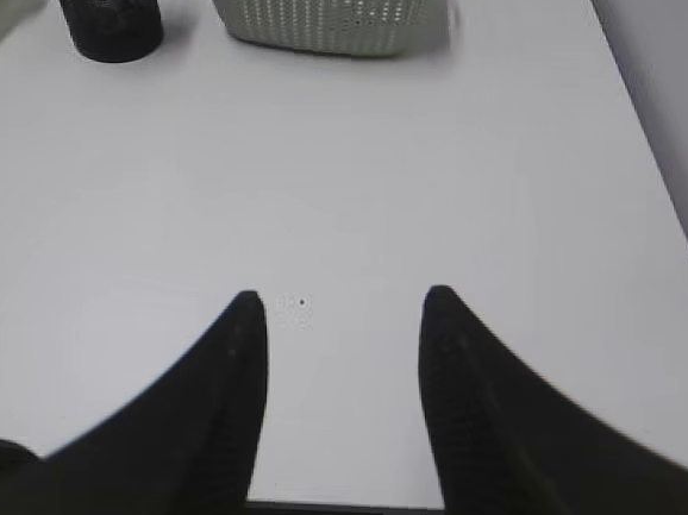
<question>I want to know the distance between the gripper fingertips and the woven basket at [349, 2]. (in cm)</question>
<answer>The woven basket at [349, 2] is 38.9 centimetres away.</answer>
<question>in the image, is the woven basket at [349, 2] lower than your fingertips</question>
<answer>No.</answer>
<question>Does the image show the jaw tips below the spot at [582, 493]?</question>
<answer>No.</answer>
